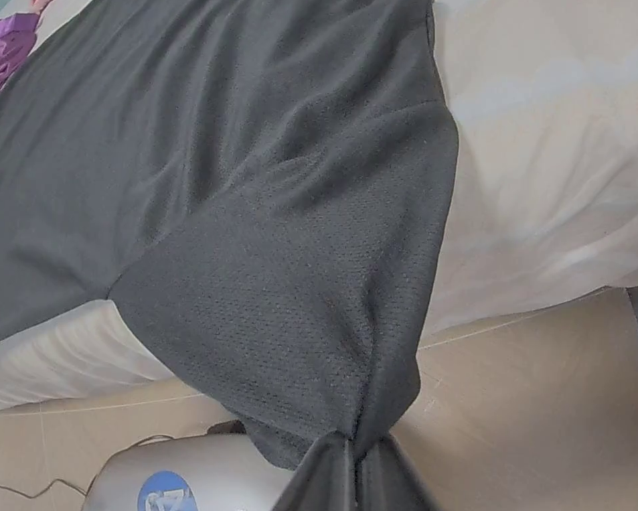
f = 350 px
1. How far off is the surface at x=392, y=179 from whoever took this picture? (in centimeters)
13.4
2. How far off is the surface at x=116, y=122 from whoever took this picture? (in centimeters)
23.3
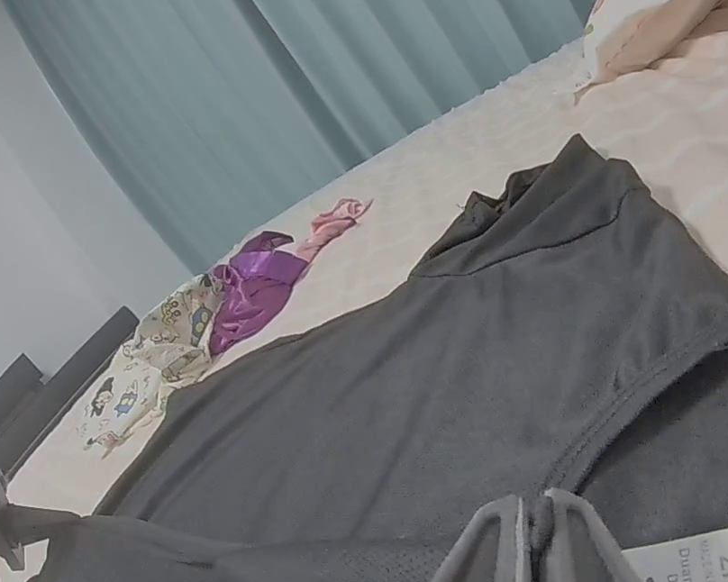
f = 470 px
3. How far off is the surface at x=530, y=393 from whoever took this picture? (in centimeters)
17.6
4. How far off is the surface at x=268, y=50 from whoever took this picture? (in centimeters)
181.6
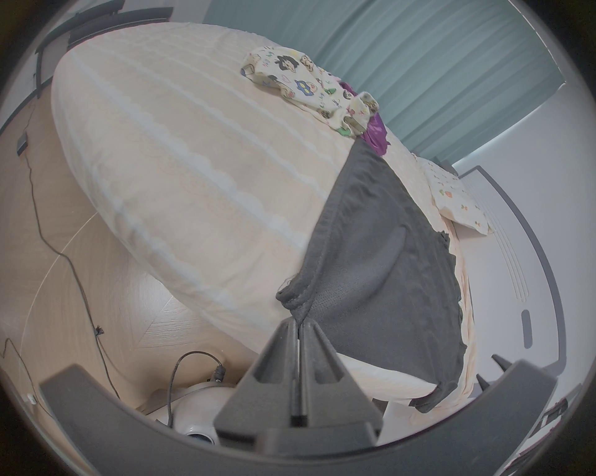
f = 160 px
5. How far off is the surface at x=277, y=287 from whoever took this picture? (in centimeters)
12.1
6. How far off is the surface at x=237, y=193 from whoever took this picture? (in centimeters)
12.8
